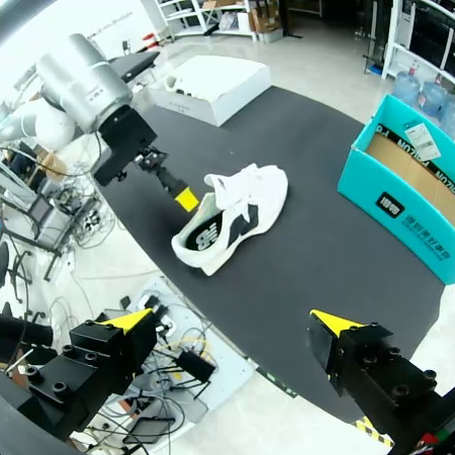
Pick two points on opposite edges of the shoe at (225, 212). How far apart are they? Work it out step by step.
Actual size ≈ 14.4 cm
Edge pixels: (202, 200), (263, 232)
Size in the image = √((263 − 202)² + (232 − 200)²) = 69 px
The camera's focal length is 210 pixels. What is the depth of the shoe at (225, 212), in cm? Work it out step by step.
Distance = focal length × actual size / size in the image = 210 × 14.4 / 69 = 43.8 cm
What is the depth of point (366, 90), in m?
1.556
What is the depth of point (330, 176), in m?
0.478
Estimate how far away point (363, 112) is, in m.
1.462
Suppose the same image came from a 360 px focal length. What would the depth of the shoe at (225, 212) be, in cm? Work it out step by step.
Distance = focal length × actual size / size in the image = 360 × 14.4 / 69 = 75.1 cm
